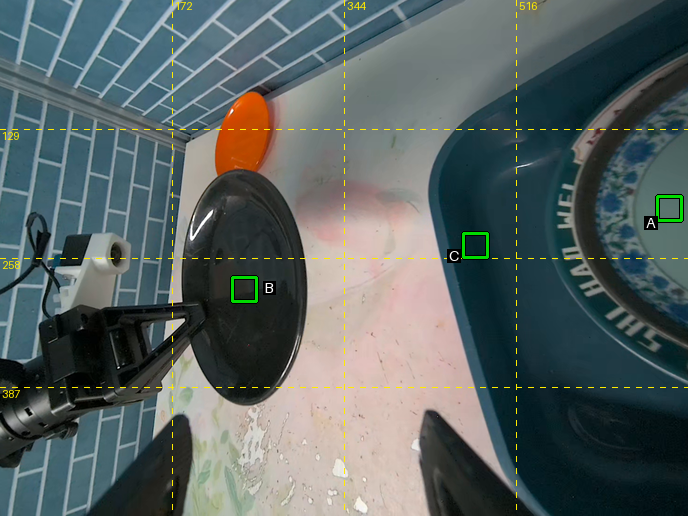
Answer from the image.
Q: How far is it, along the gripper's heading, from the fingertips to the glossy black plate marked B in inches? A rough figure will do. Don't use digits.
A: Five inches.
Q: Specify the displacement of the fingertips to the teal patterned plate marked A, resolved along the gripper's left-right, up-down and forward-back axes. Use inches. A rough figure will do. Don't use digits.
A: Right: eight inches, up: one inch, forward: four inches.
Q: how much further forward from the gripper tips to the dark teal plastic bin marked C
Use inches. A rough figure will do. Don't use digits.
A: Six inches.
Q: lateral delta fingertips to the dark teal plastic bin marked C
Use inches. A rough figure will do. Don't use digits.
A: Right: six inches.
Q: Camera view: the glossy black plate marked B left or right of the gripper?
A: Left.
